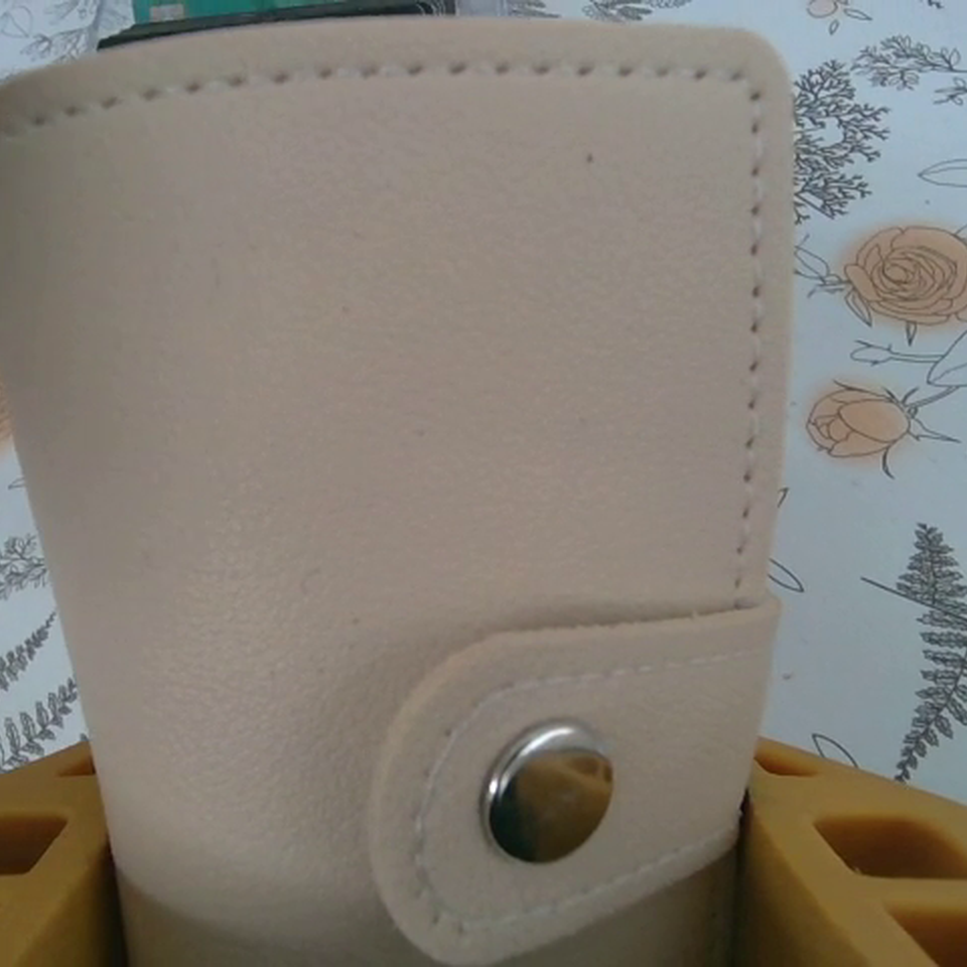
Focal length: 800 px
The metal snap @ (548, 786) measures 1.0 centimetres across.
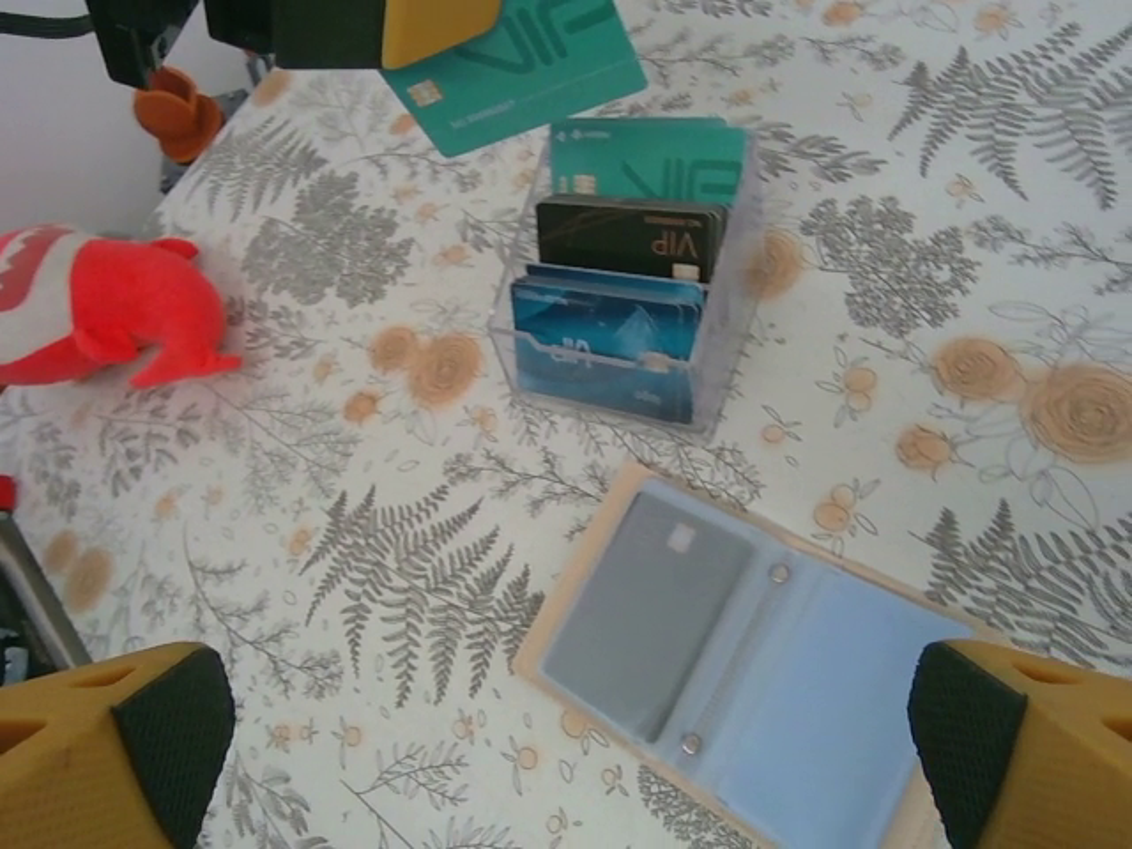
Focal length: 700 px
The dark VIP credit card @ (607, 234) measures 3.0 centimetres across.
